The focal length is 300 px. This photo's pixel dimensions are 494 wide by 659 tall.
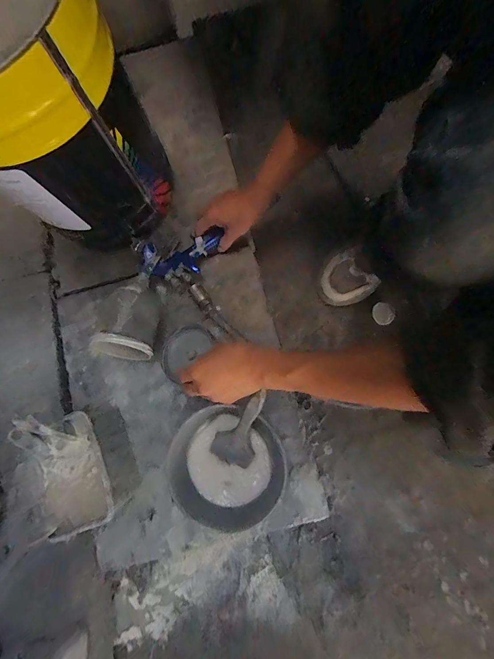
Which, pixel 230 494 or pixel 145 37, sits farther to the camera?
pixel 145 37

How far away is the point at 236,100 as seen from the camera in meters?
0.624

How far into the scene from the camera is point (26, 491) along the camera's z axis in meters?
0.416

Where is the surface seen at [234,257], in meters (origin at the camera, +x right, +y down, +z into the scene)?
(-0.023, -0.138, 0.579)

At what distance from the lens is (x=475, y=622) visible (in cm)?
49.1

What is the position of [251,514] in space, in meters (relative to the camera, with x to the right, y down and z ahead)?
(0.007, 0.263, 0.428)

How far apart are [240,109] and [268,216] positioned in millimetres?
250

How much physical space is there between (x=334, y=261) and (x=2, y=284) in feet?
2.161

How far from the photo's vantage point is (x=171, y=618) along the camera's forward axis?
0.525 metres

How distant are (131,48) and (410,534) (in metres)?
1.102

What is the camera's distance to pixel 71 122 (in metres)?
0.338

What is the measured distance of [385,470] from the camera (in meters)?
0.556

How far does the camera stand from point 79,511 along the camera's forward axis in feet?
1.359

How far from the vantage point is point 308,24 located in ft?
1.823

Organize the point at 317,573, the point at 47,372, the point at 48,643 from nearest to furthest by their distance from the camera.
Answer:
1. the point at 48,643
2. the point at 317,573
3. the point at 47,372

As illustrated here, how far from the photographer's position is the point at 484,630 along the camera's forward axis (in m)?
0.480

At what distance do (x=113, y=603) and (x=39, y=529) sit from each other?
266 mm

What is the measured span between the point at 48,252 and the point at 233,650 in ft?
2.613

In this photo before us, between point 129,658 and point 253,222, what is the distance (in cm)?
77.6

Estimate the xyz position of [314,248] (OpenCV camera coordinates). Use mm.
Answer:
(138, -165, 614)

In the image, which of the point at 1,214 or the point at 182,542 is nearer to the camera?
the point at 182,542

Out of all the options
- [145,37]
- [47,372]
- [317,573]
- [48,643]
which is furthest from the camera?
[145,37]
